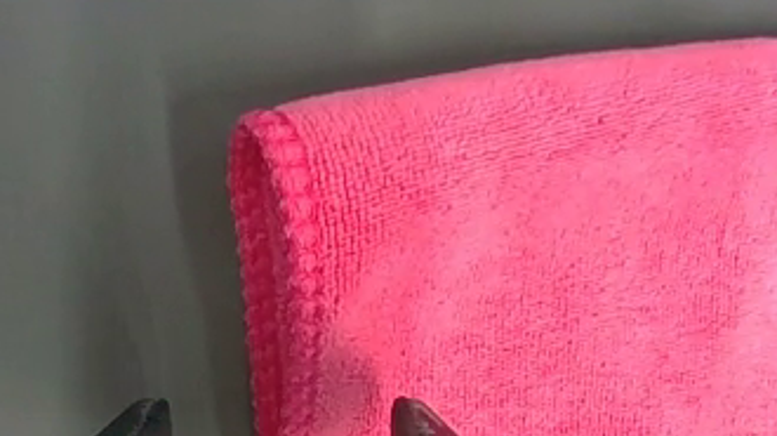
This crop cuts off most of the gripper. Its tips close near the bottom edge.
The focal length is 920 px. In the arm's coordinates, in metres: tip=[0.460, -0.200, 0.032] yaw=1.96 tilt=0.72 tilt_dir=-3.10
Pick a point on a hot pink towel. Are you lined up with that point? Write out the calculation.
Hot pink towel: pixel (695, 281)
Spot straight below the gripper: (272, 419)
Gap right in the image ≈ 0.084 m
Gap up in the image ≈ 0.017 m
Image right, in the arm's axes = (cos(yaw), sin(yaw)) = (cos(1.96), sin(1.96)) = (-0.379, 0.925)
Image up, in the arm's axes = (-sin(yaw), cos(yaw)) = (-0.925, -0.379)
Move = gap right * image right + gap up * image up = 0.084 * (-0.379, 0.925) + 0.017 * (-0.925, -0.379) = (-0.048, 0.071) m
New position = tip + move = (0.460, -0.200) + (-0.048, 0.071) = (0.412, -0.129) m
Length of the move = sqrt((-0.048)^2 + 0.071^2) = 0.086 m
Lined up (within 0.02 m)? 0.086 >= 0.02, so no
